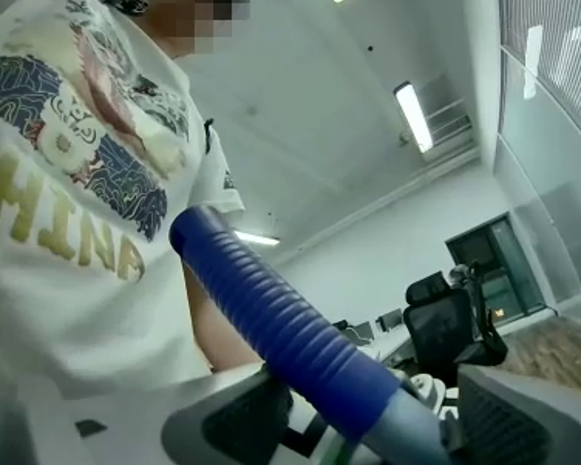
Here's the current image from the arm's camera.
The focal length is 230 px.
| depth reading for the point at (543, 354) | 1.25 m |
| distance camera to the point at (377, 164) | 4.09 m |
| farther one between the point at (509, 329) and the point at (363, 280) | The point at (363, 280) |
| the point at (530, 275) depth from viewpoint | 2.50 m |
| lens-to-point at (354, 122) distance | 3.29 m |
